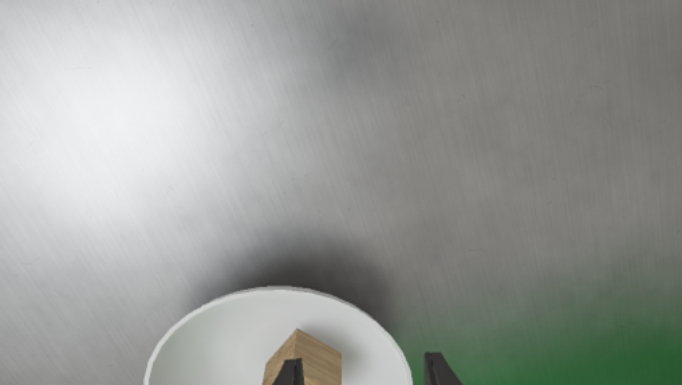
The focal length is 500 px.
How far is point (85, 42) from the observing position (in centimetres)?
30.8

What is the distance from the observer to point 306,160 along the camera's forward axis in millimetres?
338

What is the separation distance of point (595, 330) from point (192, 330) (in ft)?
1.042

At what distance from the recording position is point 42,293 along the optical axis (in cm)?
38.0

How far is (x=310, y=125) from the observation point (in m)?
0.329

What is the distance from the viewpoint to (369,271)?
374mm

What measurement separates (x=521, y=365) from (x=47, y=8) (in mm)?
425

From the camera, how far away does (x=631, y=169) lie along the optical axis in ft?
1.120

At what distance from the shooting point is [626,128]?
32.9 cm

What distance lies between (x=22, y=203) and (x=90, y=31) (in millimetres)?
131

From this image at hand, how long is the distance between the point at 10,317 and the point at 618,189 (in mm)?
460

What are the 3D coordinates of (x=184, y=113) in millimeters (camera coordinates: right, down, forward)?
(-100, -51, 325)

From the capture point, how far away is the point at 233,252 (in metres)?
0.367

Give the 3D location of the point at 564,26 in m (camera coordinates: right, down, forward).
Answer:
(0.139, -0.103, 0.303)
